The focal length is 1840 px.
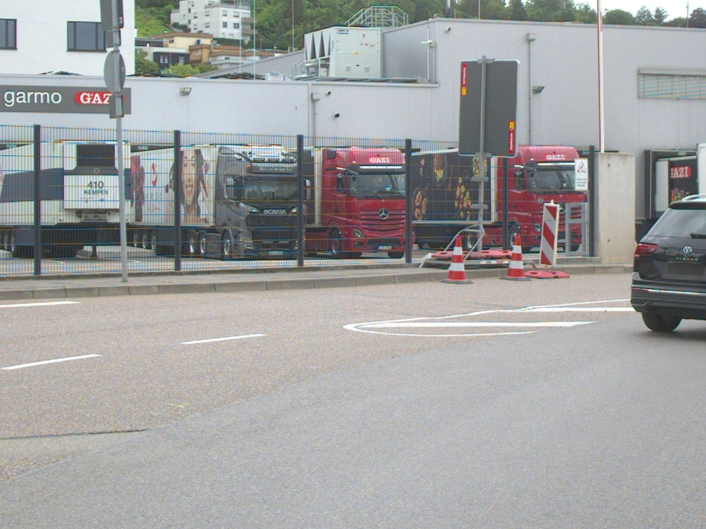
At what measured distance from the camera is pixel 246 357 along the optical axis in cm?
1680

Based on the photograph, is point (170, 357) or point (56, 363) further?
point (170, 357)

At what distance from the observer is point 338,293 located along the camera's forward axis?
25.8 m

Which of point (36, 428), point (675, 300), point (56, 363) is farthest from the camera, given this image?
point (675, 300)

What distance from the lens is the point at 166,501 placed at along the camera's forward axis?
9.43m

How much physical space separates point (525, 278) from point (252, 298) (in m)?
7.05

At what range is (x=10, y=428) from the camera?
1179 centimetres

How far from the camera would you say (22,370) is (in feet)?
49.7

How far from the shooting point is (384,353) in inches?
701

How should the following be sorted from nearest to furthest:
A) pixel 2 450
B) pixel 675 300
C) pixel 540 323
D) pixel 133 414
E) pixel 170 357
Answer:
1. pixel 2 450
2. pixel 133 414
3. pixel 170 357
4. pixel 675 300
5. pixel 540 323

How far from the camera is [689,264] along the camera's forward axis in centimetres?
2014

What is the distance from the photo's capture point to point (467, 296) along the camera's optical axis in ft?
85.5

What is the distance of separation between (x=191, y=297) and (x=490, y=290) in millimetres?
5409

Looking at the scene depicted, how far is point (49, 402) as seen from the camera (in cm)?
1320

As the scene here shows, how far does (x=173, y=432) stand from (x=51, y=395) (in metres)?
2.16

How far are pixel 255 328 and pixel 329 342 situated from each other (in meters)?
1.70

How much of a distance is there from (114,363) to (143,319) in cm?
436

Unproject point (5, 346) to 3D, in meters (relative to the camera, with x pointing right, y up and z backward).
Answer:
(-3.21, -0.76, -16.99)

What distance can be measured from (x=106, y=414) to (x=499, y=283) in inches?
661

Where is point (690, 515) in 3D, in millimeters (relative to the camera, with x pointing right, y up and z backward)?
(1765, -1303, -9621)

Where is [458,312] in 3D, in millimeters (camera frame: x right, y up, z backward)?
(1334, -608, -23206)

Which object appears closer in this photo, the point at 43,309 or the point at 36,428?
the point at 36,428

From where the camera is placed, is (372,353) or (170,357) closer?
(170,357)
